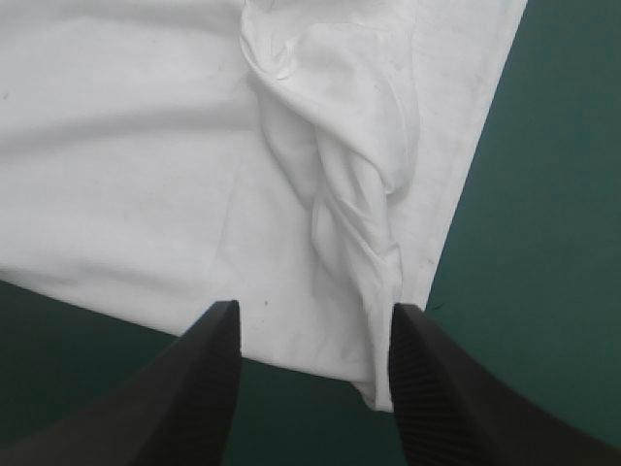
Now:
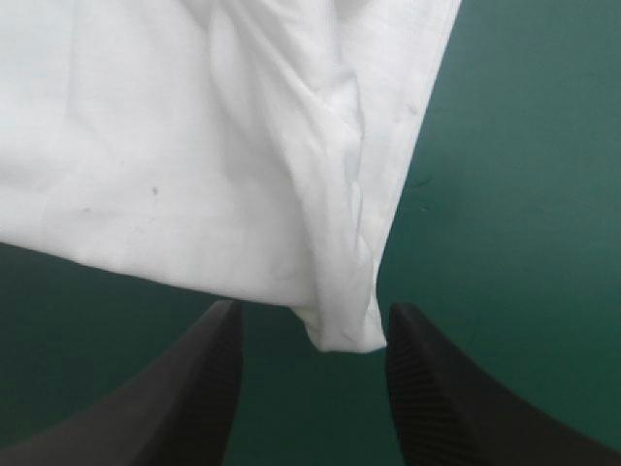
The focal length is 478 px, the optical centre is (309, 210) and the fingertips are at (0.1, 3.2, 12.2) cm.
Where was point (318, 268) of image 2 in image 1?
[376, 355]
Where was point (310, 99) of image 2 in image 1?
[375, 258]
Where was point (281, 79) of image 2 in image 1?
[359, 247]
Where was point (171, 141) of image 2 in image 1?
[280, 272]
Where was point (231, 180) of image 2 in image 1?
[316, 298]
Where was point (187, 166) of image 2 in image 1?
[291, 287]
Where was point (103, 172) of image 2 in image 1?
[238, 287]
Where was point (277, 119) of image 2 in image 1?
[354, 268]
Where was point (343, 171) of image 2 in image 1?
[392, 298]
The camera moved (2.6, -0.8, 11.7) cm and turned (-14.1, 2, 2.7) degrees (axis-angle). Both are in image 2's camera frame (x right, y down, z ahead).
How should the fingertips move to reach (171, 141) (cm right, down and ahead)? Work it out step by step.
Same point in image 1: (280, 272)
Lens distortion: small
Corrected for the turn = (280, 272) rotated by (14.1, -2, -2.7) degrees = (263, 156)
Parallax in x = 263 - 171 = 92 px
Pixels from centre = 263 - 309 = -46 px
Depth = (focal length * move right - pixels from centre * move ahead) / parallax = (478 * 2.6 - (-46) * 11.7) / 92 = (1242.8 - (-538.2)) / 92 = 1781 / 92 = 19.4 cm
Right of the camera = (x - centre x) * depth / focal length = (171 - 309) * 19.4 / 478 = -5.6 cm
Down from the camera = (y - centre y) * depth / focal length = (141 - 210) * 19.4 / 478 = -2.8 cm
From the fingertips = (right, down, depth) - fingertips = (-5.6, -2.8, 19.4) - (0.1, 3.2, 12.2) = (-5.7, -6.0, 7.2) cm
Is that point where the fingertips would close? no
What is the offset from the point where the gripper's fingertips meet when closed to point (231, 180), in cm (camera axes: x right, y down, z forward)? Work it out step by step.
Same point in image 1: (316, 298)
Lens distortion: small
Corrected for the turn = (316, 298) rotated by (14.1, -2, -2.7) degrees = (301, 179)
Parallax in x = 301 - 231 = 70 px
Pixels from centre = 301 - 309 = -8 px
Depth = (focal length * move right - pixels from centre * move ahead) / parallax = (478 * 2.6 - (-8) * 11.7) / 70 = (1242.8 - (-93.6)) / 70 = 1336.4 / 70 = 19.1 cm
Right of the camera = (x - centre x) * depth / focal length = (231 - 309) * 19.1 / 478 = -3.1 cm
Down from the camera = (y - centre y) * depth / focal length = (180 - 210) * 19.1 / 478 = -1.2 cm
From the fingertips = (right, down, depth) - fingertips = (-3.1, -1.2, 19.1) - (0.1, 3.2, 12.2) = (-3.2, -4.4, 6.9) cm
Is that point where the fingertips would close? no
